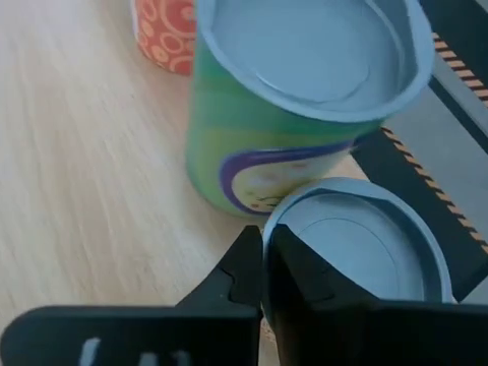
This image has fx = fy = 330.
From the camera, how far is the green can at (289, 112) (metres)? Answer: roughly 0.082 metres
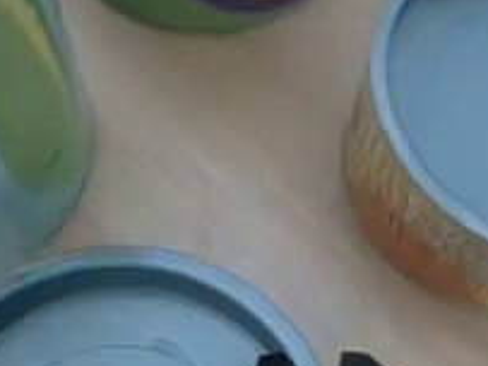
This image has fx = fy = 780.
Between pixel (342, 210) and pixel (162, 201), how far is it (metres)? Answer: roughly 0.072 metres
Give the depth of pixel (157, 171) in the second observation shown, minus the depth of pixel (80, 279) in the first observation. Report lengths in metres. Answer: 0.190 metres
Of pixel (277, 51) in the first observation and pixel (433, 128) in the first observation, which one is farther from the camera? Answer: pixel (433, 128) in the first observation
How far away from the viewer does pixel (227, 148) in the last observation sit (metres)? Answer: roughly 0.325 metres
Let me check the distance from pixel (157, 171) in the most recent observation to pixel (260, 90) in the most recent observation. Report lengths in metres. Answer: roughly 0.056 metres
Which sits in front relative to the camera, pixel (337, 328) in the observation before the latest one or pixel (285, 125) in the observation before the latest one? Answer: pixel (337, 328) in the observation before the latest one
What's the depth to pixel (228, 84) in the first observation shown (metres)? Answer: roughly 0.084 metres
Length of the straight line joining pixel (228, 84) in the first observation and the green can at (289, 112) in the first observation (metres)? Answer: roughly 0.017 metres
